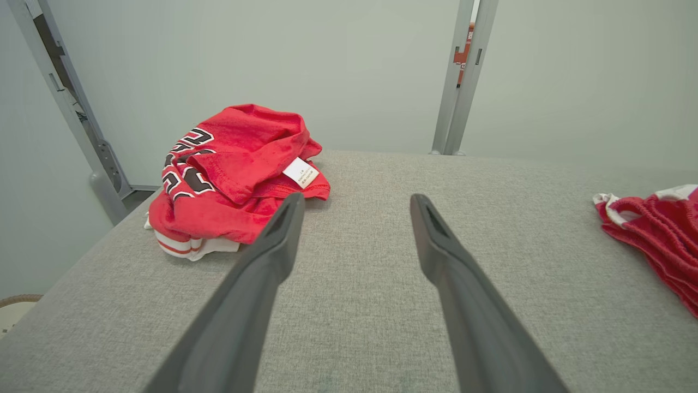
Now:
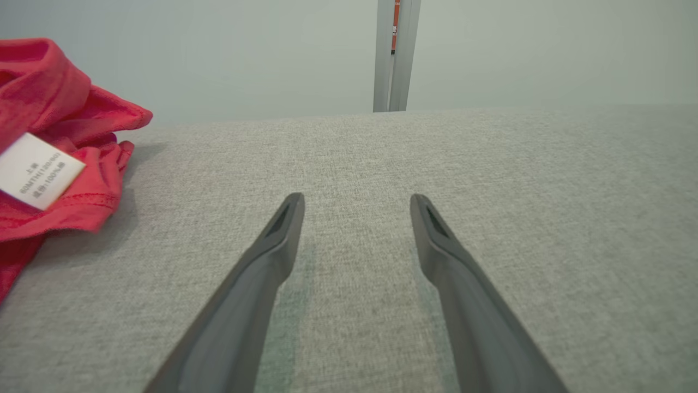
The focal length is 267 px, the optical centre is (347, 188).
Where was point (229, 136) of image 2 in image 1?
[356, 163]
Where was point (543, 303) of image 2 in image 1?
[504, 252]
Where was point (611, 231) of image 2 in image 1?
[552, 235]
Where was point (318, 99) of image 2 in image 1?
[390, 134]
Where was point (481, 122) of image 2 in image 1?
[504, 171]
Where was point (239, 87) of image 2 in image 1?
[336, 120]
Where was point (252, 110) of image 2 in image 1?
[341, 137]
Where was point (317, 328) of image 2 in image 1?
[413, 244]
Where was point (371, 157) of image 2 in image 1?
[435, 184]
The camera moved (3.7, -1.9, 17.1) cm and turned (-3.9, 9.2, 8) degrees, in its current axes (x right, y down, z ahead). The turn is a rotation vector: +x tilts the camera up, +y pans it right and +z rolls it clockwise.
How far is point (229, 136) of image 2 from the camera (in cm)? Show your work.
In image 1: (356, 163)
Lens distortion: small
With the camera's turn undone = (356, 163) rotated by (3.9, -9.2, -8) degrees = (308, 146)
Disparity in x = 308 - 229 = 79 px
Pixels from centre = 308 - 347 = -39 px
Depth = (focal length · move right - pixels from centre · move ahead) / disparity = (267 · 3.7 - (-39) · 17.1) / 79 = (987.9 - (-666.9)) / 79 = 1654.8 / 79 = 20.9 cm
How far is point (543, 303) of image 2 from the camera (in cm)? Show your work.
In image 1: (504, 252)
Lens distortion: small
With the camera's turn undone = (504, 252) rotated by (3.9, -9.2, -8) degrees = (455, 211)
Disparity in y = 211 - 303 = -92 px
Pixels from centre = 211 - 188 = 23 px
Depth = (focal length · move down - pixels from centre · move ahead) / disparity = (267 · (-1.9) - 23 · 17.1) / (-92) = (-507.3 - 393.3) / (-92) = -900.6 / (-92) = 9.8 cm
